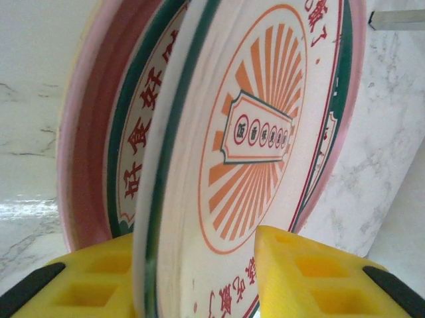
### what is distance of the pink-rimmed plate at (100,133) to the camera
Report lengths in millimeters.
around 79 mm

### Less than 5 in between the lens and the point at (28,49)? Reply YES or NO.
YES

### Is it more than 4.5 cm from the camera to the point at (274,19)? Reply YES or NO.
YES

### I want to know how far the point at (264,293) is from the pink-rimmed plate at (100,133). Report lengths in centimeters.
around 7.1 cm

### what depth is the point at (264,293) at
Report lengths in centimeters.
around 8.0 cm

